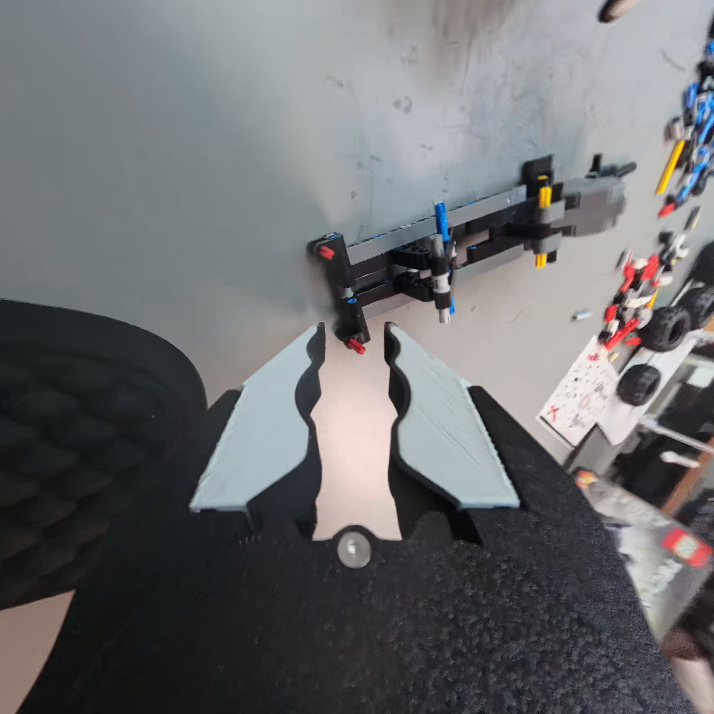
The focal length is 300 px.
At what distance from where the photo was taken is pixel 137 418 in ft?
0.391

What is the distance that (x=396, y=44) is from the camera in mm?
130

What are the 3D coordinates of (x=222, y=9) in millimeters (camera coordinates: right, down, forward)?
(-46, -118, 102)

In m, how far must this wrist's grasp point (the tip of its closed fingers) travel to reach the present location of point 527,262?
0.157

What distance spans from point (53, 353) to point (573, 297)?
345 mm

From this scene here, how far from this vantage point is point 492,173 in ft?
0.588

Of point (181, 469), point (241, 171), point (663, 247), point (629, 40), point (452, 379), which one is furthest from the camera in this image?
point (663, 247)

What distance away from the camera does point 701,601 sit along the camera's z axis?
1598 millimetres

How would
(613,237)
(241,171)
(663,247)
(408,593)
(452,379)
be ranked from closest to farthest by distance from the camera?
(408,593), (452,379), (241,171), (613,237), (663,247)

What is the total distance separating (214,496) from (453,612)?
0.050m

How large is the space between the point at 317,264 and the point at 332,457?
0.126 meters

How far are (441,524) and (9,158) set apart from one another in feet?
0.523

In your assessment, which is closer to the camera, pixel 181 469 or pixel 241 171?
pixel 181 469

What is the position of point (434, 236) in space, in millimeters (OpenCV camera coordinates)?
(34, -52, 130)

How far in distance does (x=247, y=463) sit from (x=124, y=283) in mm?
97

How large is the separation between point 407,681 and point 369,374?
0.157 metres

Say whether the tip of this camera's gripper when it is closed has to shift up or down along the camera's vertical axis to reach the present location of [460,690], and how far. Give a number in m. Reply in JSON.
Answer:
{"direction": "down", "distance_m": 0.057}

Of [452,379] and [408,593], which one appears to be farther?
[452,379]

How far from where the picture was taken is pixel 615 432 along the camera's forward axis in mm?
442

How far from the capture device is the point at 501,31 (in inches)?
5.87

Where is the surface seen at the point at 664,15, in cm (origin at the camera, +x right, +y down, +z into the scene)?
(20.0, -22.2, 19.5)

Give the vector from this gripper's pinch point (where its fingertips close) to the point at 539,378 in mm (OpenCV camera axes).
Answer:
(179, 36, 141)

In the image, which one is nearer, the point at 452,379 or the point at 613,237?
the point at 452,379

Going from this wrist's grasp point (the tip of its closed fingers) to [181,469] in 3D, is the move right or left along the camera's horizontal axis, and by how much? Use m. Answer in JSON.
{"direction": "left", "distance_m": 0.041}

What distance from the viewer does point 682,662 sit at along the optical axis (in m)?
1.592

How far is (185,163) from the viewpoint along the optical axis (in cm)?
11.2

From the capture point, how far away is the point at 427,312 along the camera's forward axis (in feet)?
0.643
